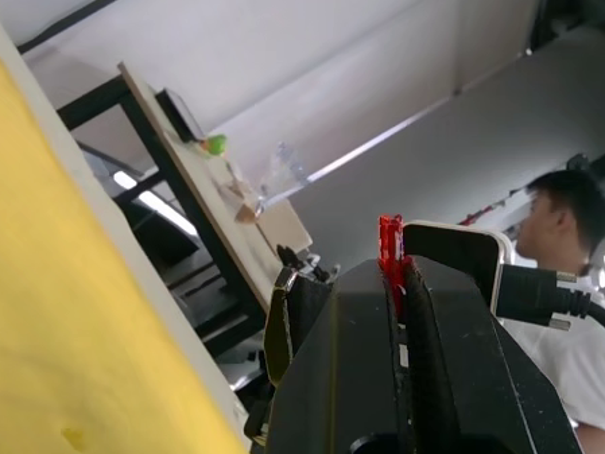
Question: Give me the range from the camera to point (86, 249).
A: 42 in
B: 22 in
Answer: B

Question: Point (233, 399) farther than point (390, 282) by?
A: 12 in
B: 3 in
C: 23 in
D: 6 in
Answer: C

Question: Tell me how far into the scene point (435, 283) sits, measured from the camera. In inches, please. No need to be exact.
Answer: 3 in

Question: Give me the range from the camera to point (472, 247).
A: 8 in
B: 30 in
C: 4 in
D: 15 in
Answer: A

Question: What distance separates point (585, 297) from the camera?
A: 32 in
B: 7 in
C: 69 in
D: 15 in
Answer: B

